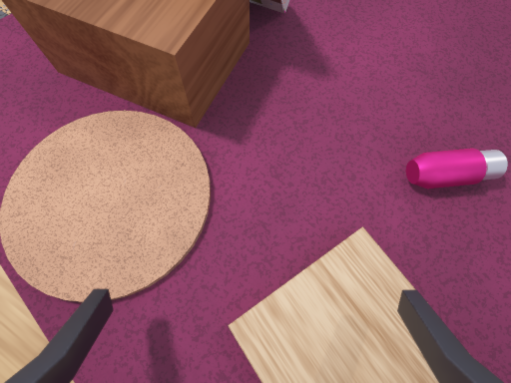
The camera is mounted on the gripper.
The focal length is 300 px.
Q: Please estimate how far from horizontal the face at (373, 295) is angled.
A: 0°
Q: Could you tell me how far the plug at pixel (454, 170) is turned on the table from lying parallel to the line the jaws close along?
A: 7°
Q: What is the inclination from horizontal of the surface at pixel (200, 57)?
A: 90°
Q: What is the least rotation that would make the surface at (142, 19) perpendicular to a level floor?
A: 90°
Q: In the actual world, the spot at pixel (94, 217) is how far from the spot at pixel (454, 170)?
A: 16.9 centimetres
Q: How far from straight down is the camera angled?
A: 22°
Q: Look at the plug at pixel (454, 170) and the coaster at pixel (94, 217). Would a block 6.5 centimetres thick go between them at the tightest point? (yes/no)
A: Yes
